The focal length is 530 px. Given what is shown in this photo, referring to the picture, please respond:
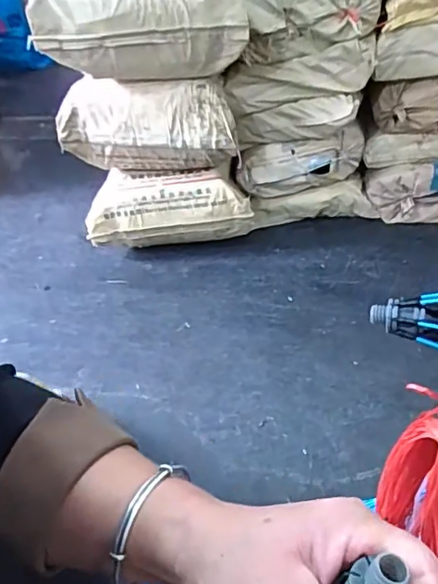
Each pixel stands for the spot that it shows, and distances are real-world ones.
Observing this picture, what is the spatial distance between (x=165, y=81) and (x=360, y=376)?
3.252 ft

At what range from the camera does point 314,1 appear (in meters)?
1.459

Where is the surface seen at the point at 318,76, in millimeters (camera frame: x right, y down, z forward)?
(298, -619, 1595)

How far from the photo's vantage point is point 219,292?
1684 millimetres

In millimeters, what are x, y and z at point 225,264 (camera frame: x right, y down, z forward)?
(29, -81, 1777)

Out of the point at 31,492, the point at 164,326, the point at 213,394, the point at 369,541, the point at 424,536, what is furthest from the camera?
the point at 164,326

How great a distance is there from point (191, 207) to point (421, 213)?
0.784 meters

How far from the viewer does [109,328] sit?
164.5 cm

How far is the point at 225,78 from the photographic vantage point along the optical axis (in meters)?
1.705

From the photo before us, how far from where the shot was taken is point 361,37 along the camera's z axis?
149.1 centimetres

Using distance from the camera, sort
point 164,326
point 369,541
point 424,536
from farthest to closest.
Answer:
point 164,326 → point 424,536 → point 369,541

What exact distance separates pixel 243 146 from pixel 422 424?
1.462m

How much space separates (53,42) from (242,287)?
2.716ft

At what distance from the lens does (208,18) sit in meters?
1.427

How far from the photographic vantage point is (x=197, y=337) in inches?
62.24

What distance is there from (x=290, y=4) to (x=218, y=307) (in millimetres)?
867

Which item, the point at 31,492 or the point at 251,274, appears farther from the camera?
the point at 251,274

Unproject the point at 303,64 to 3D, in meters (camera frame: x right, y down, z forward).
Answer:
(0.253, -0.648, 1.591)

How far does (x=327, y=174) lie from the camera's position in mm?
1800

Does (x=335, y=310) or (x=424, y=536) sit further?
(x=335, y=310)

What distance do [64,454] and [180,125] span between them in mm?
1459

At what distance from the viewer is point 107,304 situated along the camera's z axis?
1775 millimetres

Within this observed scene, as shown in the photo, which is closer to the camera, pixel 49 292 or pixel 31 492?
pixel 31 492
